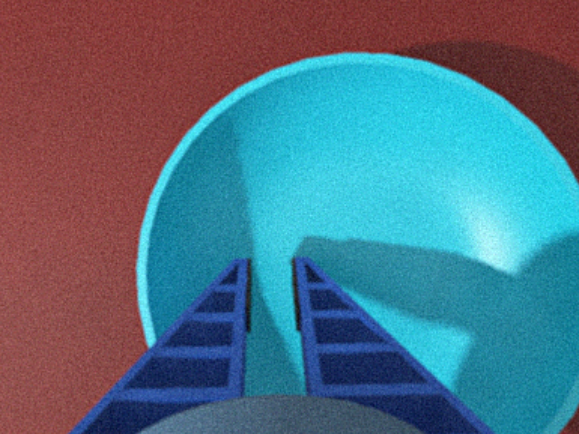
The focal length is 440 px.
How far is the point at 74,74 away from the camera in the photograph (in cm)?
17.9

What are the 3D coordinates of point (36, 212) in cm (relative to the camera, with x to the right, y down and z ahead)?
(-10.9, -0.2, 18.2)

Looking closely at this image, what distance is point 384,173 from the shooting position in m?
0.158

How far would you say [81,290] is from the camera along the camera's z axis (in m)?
0.179

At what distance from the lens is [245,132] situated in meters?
0.149

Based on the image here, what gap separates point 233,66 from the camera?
16.9cm

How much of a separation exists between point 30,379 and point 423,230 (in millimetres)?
169

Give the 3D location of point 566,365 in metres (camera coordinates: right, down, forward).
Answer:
(0.074, 0.040, 0.128)

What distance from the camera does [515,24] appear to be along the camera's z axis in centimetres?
15.4

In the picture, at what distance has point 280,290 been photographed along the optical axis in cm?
16.3

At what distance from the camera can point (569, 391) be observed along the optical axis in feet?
0.409
